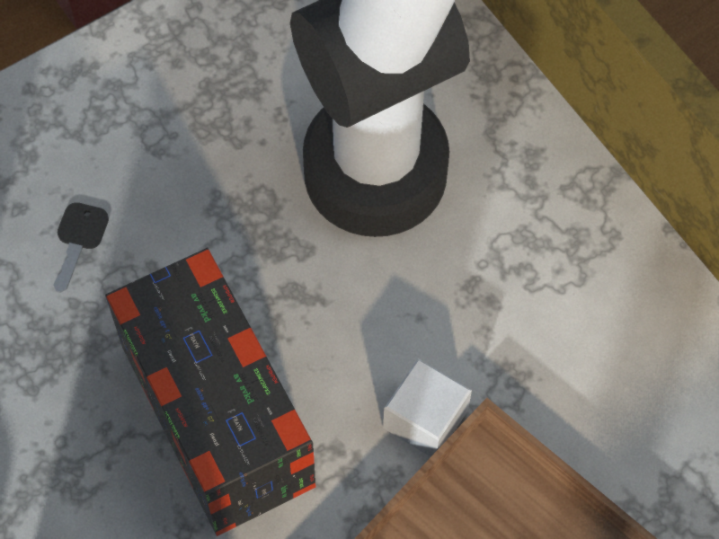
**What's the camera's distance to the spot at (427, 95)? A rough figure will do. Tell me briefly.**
Its depth is about 1021 millimeters.

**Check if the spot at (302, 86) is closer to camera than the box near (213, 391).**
No.

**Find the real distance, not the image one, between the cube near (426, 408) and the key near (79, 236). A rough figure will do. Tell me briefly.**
About 237 millimeters.

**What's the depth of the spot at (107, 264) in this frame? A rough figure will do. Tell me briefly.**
970 millimeters, roughly.

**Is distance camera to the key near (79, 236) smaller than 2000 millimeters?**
Yes.

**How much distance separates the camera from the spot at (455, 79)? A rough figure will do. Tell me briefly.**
1026 millimeters, roughly.

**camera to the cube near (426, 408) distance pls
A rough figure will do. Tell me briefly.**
Maybe 896 millimeters.

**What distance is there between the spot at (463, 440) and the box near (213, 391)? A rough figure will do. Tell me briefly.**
Best guess: 153 millimeters.

